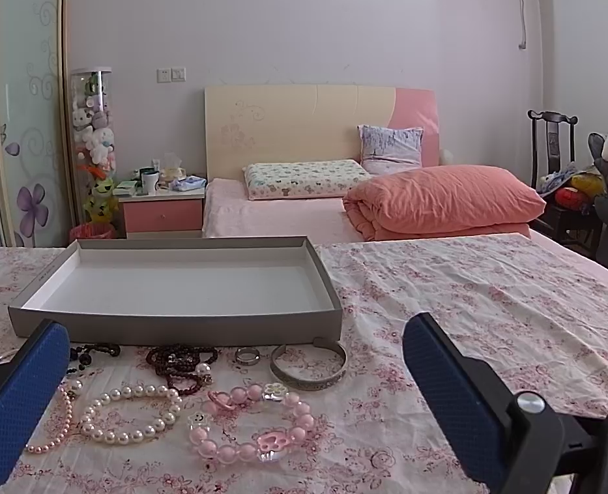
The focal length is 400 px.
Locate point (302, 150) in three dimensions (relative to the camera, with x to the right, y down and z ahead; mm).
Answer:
(-5, -569, 2352)

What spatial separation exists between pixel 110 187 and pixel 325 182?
1.208m

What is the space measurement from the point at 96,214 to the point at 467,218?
193.0cm

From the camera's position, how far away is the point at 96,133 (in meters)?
1.964

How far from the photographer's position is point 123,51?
6.606ft

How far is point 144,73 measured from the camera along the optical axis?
6.857ft

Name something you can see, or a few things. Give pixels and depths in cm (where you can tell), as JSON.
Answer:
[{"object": "white pearl bracelet", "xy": [130, 412]}, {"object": "empty grey tray", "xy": [173, 322], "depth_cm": 33.6}, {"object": "pink bead bracelet", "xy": [254, 427]}, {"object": "dark red bead bracelet", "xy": [182, 362]}, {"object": "wide silver bangle", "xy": [307, 365]}, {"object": "bed", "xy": [292, 217], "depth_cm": 171.5}]

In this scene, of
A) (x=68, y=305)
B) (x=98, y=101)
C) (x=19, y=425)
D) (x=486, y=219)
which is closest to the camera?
(x=19, y=425)

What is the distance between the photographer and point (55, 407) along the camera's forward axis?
0.250m

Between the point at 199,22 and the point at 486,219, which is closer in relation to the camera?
the point at 486,219

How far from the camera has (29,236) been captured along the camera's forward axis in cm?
164.0

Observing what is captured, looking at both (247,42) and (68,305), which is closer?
(68,305)

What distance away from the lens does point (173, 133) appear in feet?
7.376

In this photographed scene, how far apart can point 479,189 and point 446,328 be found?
111.0 centimetres

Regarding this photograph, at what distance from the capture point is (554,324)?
375mm

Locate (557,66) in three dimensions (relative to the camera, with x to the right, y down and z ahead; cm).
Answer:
(206.0, -129.9, 246.1)

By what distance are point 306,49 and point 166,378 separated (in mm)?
2334

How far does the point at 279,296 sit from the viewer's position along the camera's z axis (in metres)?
0.449
